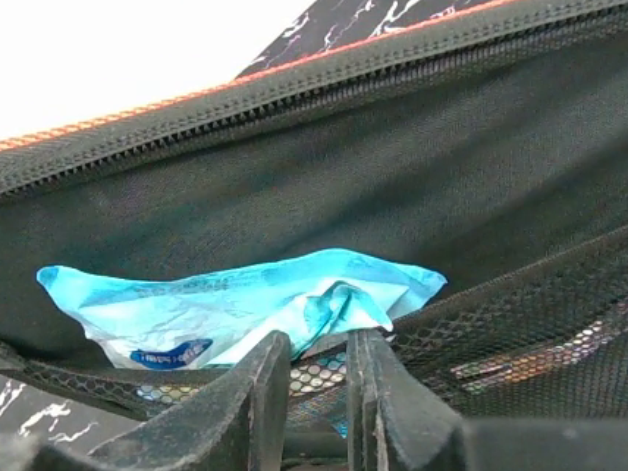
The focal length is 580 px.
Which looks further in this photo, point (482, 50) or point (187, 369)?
point (187, 369)

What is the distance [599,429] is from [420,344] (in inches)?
5.38

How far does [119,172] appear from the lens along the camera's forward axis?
0.117 metres

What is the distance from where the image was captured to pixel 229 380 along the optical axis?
0.338ft

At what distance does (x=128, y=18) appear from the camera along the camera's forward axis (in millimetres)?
586

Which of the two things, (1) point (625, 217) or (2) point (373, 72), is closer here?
(2) point (373, 72)

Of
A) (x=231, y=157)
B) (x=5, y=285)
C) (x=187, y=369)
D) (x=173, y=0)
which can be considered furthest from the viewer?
(x=173, y=0)

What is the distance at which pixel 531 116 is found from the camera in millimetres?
124

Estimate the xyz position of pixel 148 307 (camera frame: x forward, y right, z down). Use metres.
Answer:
(0.145, -0.041, 0.018)

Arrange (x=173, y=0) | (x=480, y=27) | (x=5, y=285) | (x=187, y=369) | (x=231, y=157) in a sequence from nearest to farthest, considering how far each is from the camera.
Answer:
(x=480, y=27)
(x=231, y=157)
(x=5, y=285)
(x=187, y=369)
(x=173, y=0)

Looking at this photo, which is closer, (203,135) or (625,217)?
(203,135)

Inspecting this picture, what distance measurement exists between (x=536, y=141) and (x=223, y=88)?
0.067 m

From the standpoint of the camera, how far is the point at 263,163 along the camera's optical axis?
12.0cm

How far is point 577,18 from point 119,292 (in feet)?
0.374

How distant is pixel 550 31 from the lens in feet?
0.328

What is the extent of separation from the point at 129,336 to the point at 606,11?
12.8 cm

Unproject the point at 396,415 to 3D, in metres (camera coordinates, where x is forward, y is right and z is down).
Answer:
(0.084, 0.012, 0.027)

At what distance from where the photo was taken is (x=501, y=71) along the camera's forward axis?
4.37 inches

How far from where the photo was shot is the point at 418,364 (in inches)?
6.96

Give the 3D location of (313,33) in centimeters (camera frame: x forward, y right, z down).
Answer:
(64.2, 0.0, -21.9)

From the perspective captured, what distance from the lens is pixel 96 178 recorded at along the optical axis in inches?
4.56

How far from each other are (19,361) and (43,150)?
0.264ft
